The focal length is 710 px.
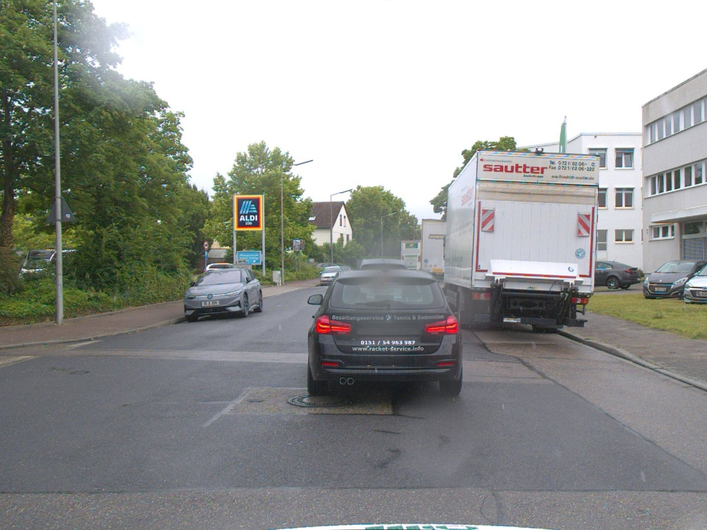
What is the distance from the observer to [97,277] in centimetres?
2463

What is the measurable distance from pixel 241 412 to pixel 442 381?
209 cm

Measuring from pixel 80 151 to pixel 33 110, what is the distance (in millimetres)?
4005

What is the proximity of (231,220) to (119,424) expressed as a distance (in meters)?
54.4

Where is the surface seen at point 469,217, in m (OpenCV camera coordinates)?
(2.42, -0.94, 14.83)

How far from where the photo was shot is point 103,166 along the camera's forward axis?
21603mm

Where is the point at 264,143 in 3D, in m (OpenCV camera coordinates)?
(-7.83, -10.21, 63.45)

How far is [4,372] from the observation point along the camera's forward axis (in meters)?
10.7

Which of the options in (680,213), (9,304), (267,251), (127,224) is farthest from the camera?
(267,251)

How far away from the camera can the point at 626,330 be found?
16.1 meters

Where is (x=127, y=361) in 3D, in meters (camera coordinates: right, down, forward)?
(-3.68, 1.49, 11.78)

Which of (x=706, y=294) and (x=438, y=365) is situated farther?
(x=706, y=294)

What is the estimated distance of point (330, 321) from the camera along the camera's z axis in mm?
7546

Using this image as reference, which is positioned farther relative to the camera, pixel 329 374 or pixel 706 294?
pixel 706 294

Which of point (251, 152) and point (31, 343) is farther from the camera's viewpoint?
point (251, 152)

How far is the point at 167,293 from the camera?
2876cm

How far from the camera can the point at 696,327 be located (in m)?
15.0

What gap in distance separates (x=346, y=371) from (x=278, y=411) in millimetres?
798

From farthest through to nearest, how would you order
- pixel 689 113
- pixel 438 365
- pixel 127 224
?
pixel 689 113 > pixel 127 224 > pixel 438 365

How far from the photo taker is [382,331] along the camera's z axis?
738 centimetres

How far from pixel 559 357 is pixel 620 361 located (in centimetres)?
99

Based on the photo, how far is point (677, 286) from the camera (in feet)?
82.2

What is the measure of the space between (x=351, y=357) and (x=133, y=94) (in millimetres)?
16777
